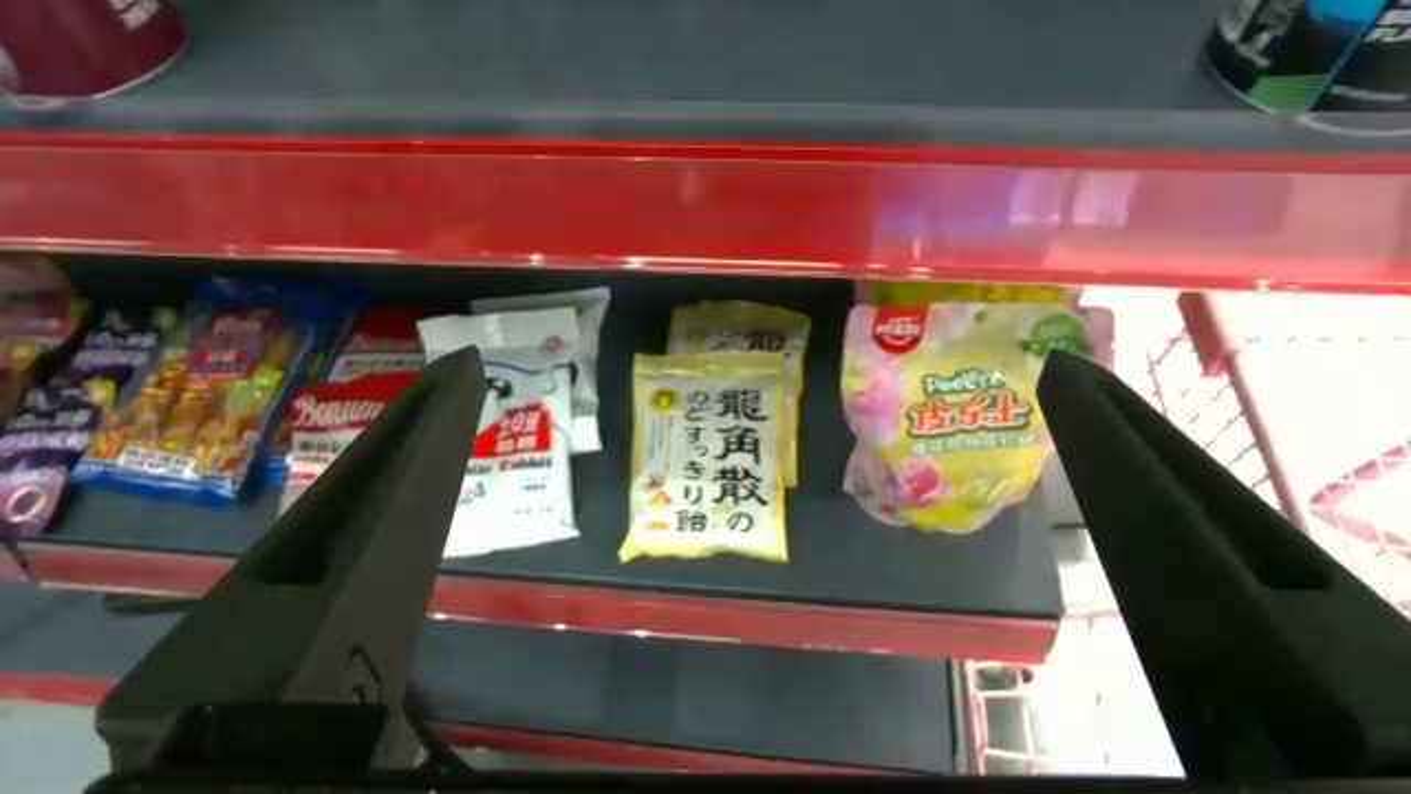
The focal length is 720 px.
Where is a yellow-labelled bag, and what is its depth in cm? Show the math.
Location: (711, 459)
Edge pixels: (704, 356), (704, 556)
Apparent span = 556 - 356 = 200 px
Real span ≈ 17.3 cm
Depth = focal length × real span / apparent span = 720 × 17.3 / 200 = 62.3 cm
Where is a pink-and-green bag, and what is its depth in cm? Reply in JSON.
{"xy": [951, 420], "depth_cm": 49.6}
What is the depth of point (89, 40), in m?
0.226
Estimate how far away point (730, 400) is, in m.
0.612
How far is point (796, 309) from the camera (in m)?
0.697
